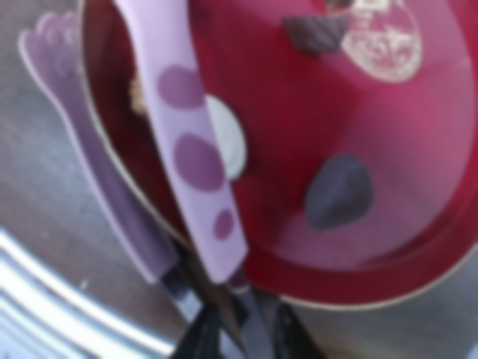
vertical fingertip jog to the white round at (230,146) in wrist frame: up: 60 millimetres
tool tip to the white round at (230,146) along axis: 29 millimetres
